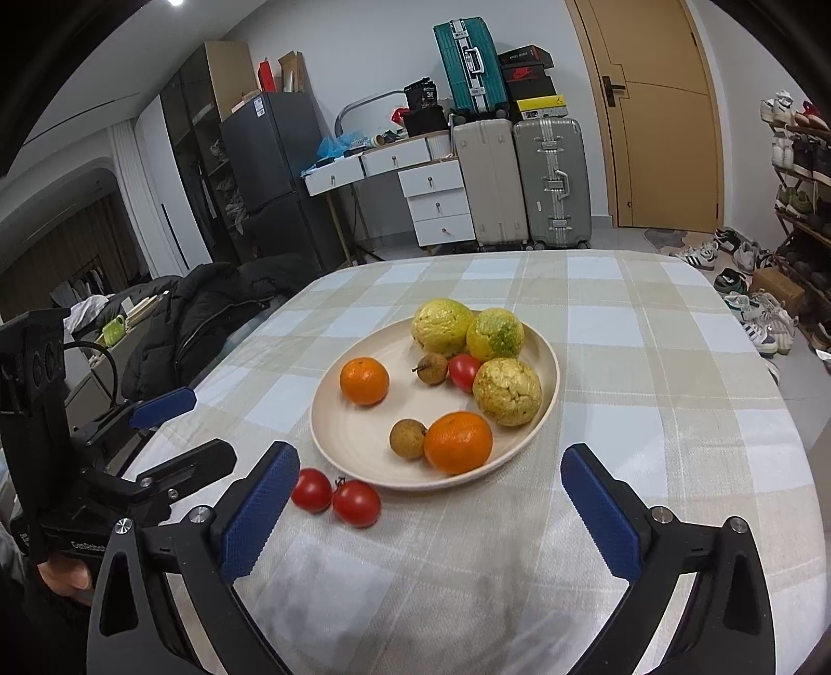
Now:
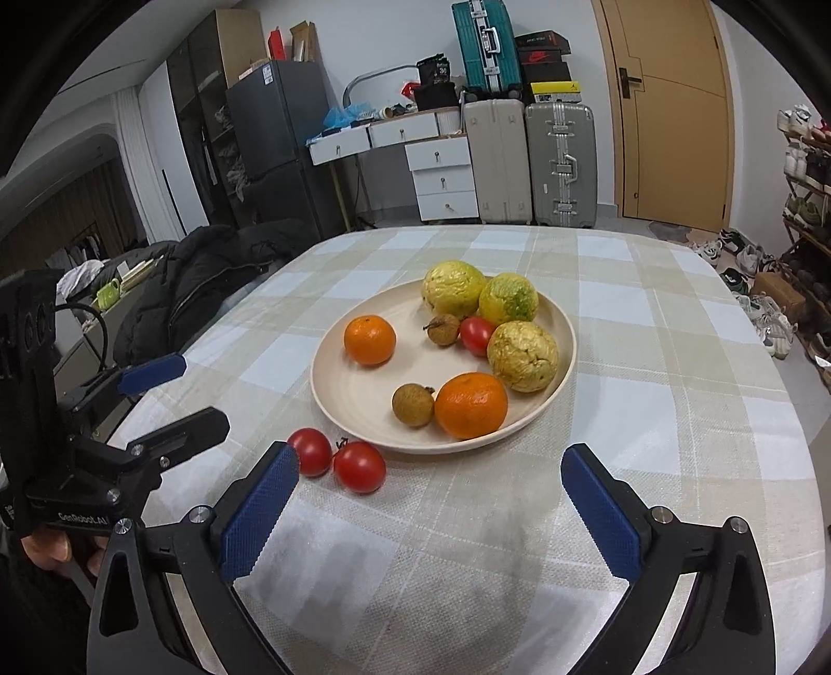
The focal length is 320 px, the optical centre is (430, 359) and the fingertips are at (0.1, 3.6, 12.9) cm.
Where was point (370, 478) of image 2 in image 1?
[366, 513]
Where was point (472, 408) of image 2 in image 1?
[457, 448]
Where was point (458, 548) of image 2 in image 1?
[449, 575]
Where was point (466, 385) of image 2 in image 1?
[450, 425]
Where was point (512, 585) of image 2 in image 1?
[502, 607]
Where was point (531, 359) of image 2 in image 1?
[513, 396]
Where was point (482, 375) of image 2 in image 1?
[466, 414]
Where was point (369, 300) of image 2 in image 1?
[364, 339]
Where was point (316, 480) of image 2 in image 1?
[318, 515]
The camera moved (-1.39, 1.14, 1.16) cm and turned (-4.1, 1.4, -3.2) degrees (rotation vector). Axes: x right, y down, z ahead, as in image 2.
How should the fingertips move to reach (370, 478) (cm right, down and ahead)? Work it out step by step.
Match in image 1: (366, 513)
Lens distortion: too large to triangulate
Depth by eye: about 16.2 cm
Right of the camera: about -3.3 cm
Down from the camera: about 6.4 cm
From the fingertips = (right, down, depth) - fingertips = (-3.3, 6.4, 16.2) - (0.1, 3.6, 12.9) = (-3.4, 2.8, 3.3) cm
Would closing now pinch that exact spot? no
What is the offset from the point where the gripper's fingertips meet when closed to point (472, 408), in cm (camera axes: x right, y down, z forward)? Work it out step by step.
Match in image 1: (457, 448)
Lens distortion: small
With the camera's turn undone = (457, 448) rotated by (4.1, -1.4, 3.2) degrees = (444, 425)
Shift in x = 444 - 472 = -28 px
Pixels from centre = 444 - 430 = 14 px
Depth = (focal length * move right - pixels from centre * move ahead) / shift = (320 * (-1.39) - 14 * 1.16) / (-28) = (-444.8 - 16.24) / (-28) = -461.04 / (-28) = 16.5 cm
Right of the camera = (x - centre x) * depth / focal length = (472 - 430) * 16.5 / 320 = 2.2 cm
Down from the camera = (y - centre y) * depth / focal length = (408 - 359) * 16.5 / 320 = 2.5 cm
From the fingertips = (right, down, depth) - fingertips = (2.2, 2.5, 16.5) - (0.1, 3.6, 12.9) = (2.1, -1.1, 3.6) cm
Would closing now pinch that exact spot? no
